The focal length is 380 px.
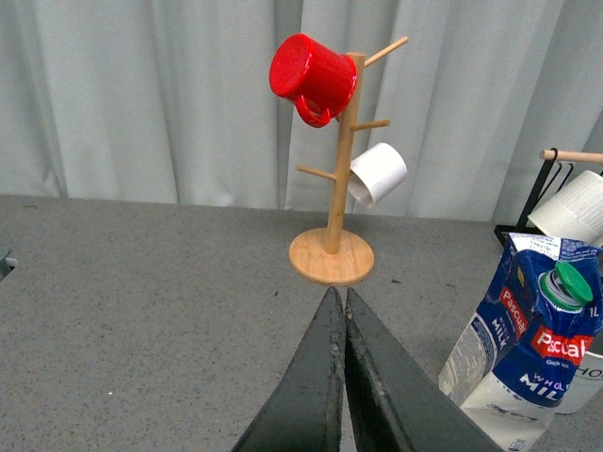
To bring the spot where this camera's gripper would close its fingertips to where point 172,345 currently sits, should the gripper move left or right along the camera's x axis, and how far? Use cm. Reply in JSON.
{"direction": "left", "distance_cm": 15.6}

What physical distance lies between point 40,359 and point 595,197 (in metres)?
0.695

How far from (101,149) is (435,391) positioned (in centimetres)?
69.3

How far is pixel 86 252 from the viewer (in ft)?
1.815

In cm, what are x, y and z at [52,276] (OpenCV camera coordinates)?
(-33.8, 6.0, 50.7)

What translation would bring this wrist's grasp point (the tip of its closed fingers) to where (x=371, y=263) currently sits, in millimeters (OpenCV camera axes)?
(95, 28, 460)

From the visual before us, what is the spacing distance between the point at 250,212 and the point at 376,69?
0.314 metres

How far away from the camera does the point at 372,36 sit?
0.548m

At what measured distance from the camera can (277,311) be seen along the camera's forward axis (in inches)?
18.98

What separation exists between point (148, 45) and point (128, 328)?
403mm

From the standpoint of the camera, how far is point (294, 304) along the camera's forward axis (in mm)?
494

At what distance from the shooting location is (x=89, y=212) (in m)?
0.645

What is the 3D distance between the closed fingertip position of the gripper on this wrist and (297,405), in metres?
0.043

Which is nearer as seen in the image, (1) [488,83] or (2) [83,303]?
(2) [83,303]

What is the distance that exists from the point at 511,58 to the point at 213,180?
509mm

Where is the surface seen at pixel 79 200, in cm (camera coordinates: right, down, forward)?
(-40.0, -5.8, 67.5)

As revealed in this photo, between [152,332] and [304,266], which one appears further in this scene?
[304,266]

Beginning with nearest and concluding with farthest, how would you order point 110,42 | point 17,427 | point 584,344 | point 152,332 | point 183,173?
point 584,344
point 17,427
point 152,332
point 110,42
point 183,173

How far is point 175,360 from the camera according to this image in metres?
0.410

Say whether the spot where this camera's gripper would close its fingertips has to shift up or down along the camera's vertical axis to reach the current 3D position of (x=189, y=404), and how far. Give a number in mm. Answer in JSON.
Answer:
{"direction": "down", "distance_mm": 152}

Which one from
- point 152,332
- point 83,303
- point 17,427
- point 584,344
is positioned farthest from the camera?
point 83,303

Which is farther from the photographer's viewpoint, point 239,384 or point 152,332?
point 152,332

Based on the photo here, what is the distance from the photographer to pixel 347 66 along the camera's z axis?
1.303 feet

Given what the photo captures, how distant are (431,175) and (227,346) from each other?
45.6 cm

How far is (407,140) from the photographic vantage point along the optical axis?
0.614m

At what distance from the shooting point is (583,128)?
23.91 inches

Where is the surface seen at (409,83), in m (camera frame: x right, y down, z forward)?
(0.162, -0.222, 0.560)
